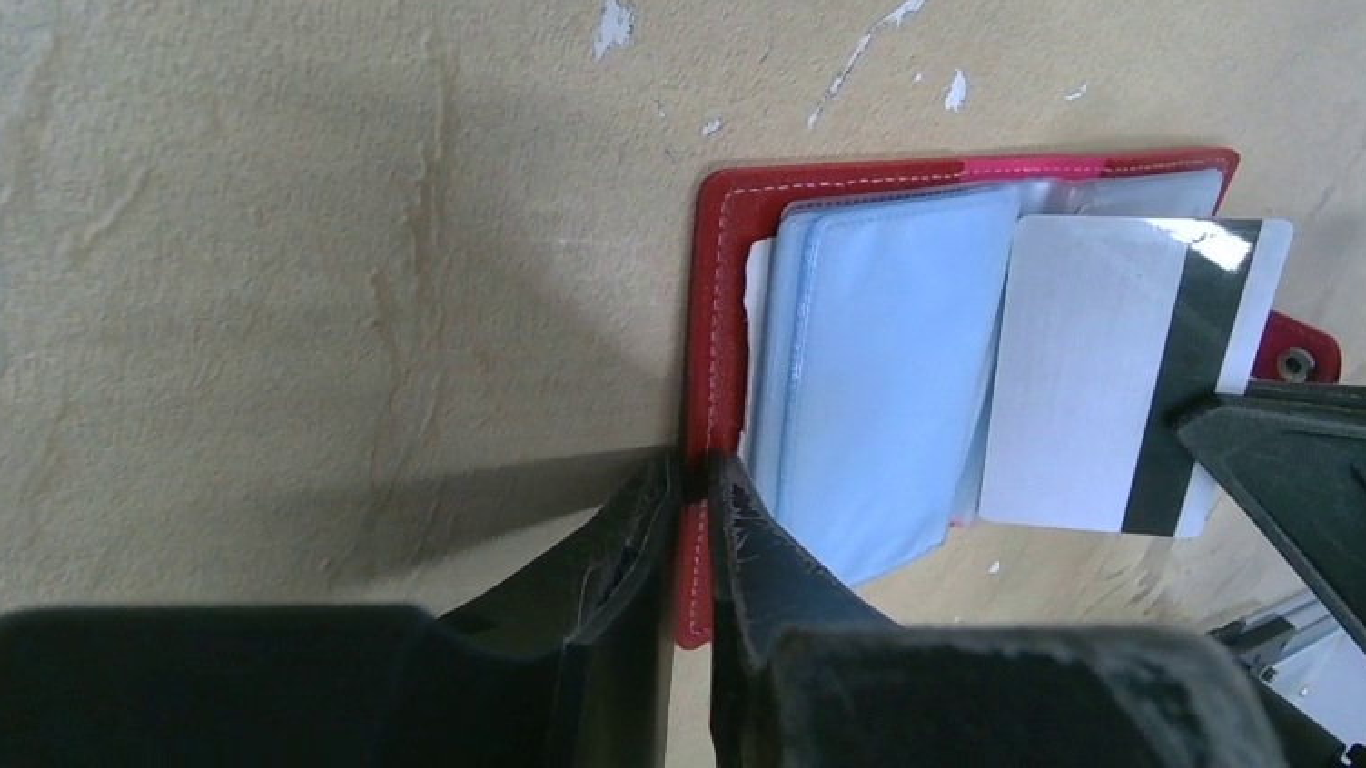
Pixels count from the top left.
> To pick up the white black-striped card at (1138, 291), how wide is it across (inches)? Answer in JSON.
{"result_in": 2.1}
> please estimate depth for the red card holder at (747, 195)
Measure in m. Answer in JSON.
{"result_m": 0.130}
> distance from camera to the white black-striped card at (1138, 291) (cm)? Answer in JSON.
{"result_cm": 16.8}
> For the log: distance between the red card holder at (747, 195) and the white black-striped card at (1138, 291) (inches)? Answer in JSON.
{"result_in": 3.7}
